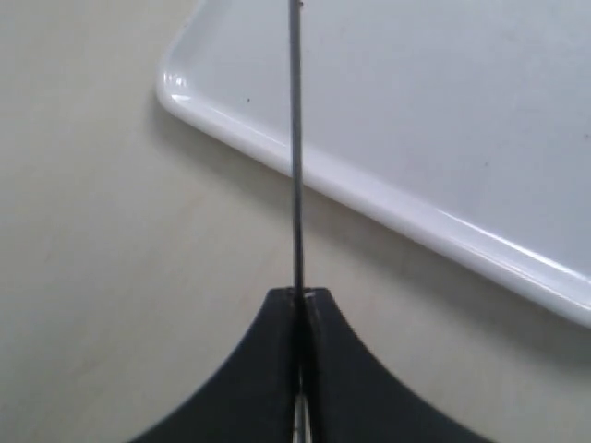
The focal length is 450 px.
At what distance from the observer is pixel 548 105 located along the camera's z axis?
188 millimetres

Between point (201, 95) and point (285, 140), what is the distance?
60 millimetres

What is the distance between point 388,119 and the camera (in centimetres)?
20.9

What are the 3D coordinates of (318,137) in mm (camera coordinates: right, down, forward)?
(12, -31, 218)

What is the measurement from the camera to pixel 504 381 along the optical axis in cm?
16.3

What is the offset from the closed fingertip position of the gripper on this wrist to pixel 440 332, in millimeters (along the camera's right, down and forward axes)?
(54, 18, 55)

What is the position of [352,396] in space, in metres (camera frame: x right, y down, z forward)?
(0.009, 0.030, 0.070)

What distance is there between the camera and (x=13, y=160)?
286mm

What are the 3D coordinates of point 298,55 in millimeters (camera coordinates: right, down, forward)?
(3, -76, 237)

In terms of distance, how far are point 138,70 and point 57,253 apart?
115 millimetres

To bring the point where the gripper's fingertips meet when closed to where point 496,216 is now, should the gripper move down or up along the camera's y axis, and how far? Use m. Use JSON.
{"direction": "up", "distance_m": 0.026}

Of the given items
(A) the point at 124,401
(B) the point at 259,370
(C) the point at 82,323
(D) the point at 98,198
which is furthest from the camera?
(D) the point at 98,198

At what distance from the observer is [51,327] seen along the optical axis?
0.773 feet

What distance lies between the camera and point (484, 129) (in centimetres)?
19.3

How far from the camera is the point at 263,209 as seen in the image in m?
0.22

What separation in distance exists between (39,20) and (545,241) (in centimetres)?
34.4

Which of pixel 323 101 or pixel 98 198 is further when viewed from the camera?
pixel 98 198

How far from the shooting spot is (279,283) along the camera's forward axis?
0.20 m

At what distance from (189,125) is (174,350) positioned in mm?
114

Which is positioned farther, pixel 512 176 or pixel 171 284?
pixel 171 284

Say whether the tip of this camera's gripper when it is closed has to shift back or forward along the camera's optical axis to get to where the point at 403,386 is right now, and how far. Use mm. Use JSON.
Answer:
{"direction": "back", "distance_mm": 46}

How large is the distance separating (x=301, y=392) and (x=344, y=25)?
0.18 m

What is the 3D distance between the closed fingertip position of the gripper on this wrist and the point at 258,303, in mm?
85

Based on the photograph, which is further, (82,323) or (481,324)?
(82,323)

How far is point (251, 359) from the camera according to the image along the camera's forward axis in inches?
3.23

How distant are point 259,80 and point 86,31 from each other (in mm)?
142

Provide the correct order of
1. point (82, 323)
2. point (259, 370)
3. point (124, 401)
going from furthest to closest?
point (82, 323) > point (124, 401) > point (259, 370)
